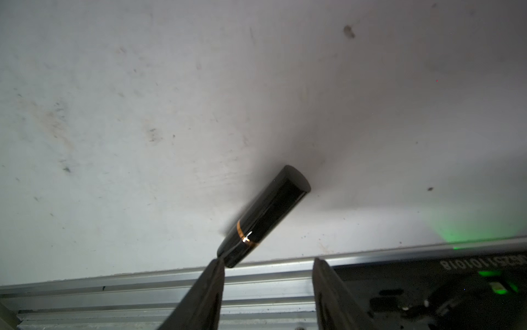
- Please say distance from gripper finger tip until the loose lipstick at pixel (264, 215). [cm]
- Approximately 2.6 centimeters.
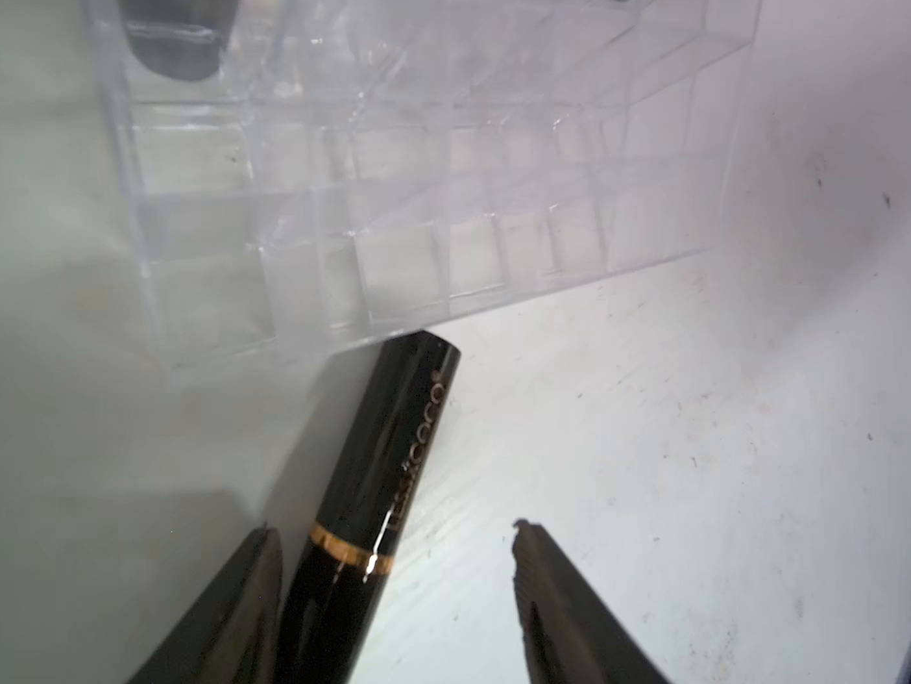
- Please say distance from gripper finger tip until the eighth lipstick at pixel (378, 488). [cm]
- Approximately 1.2 centimeters.
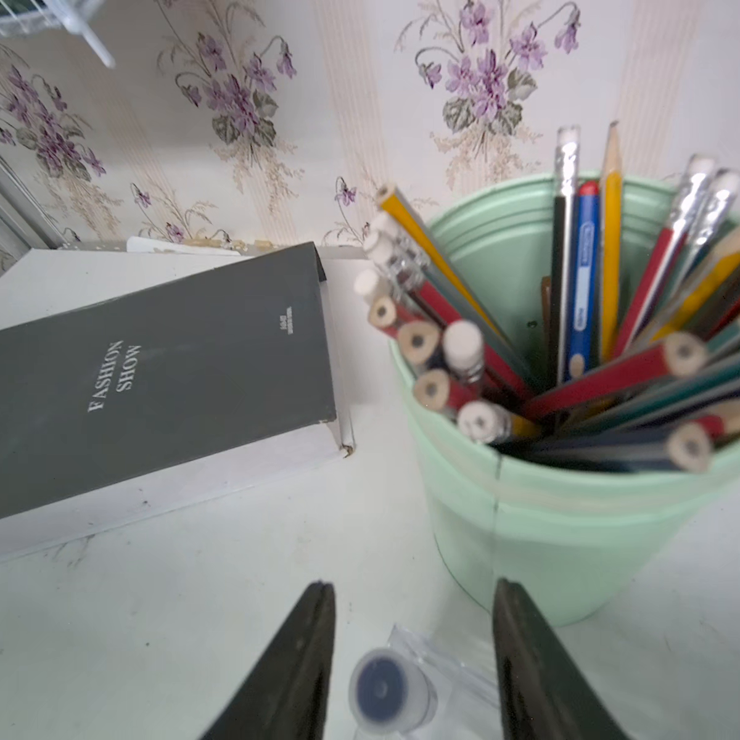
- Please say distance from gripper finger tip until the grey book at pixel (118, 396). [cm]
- Approximately 25.2 centimeters.
